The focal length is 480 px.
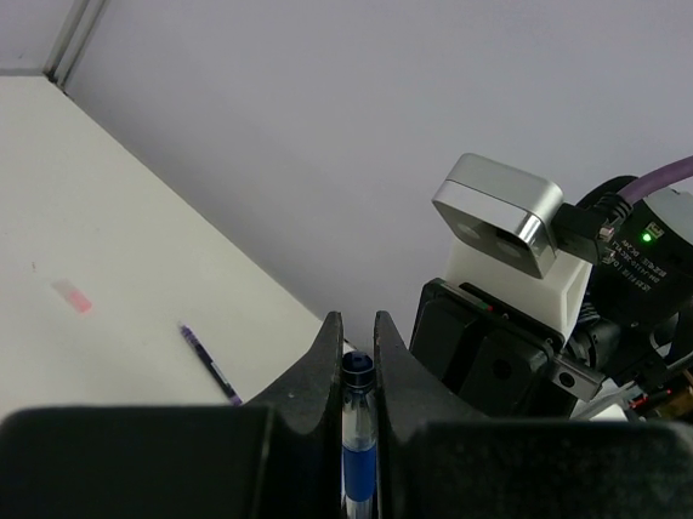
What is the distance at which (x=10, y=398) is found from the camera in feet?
1.291

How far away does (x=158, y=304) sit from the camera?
1.874 feet

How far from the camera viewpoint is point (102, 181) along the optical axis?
2.165 ft

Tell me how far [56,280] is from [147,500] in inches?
21.71

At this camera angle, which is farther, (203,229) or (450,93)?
(203,229)

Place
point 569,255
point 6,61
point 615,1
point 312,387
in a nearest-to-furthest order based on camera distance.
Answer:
point 312,387, point 569,255, point 615,1, point 6,61

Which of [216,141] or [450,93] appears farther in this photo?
[216,141]

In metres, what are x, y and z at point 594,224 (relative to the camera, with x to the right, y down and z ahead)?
(0.081, -0.011, 0.152)

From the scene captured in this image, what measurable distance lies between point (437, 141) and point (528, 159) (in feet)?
0.438

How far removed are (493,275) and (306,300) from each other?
26.23 inches

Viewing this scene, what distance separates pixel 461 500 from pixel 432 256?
73.8 cm

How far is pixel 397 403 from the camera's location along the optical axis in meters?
0.081

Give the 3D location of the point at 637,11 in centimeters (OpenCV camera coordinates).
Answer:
(36.8, -31.3, 58.3)

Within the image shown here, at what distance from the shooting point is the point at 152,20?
2.413 ft

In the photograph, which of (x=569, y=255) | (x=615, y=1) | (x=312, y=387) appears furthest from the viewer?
(x=615, y=1)

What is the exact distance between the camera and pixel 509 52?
2.086 ft

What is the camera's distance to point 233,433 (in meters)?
0.037

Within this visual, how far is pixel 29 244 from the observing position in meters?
0.509

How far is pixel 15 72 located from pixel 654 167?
0.941 m

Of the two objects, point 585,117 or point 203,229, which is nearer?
point 585,117

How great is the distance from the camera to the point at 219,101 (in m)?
0.757

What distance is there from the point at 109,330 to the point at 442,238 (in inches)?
19.02

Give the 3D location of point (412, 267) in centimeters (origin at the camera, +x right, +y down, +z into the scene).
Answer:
(10.8, 1.3, 78.0)
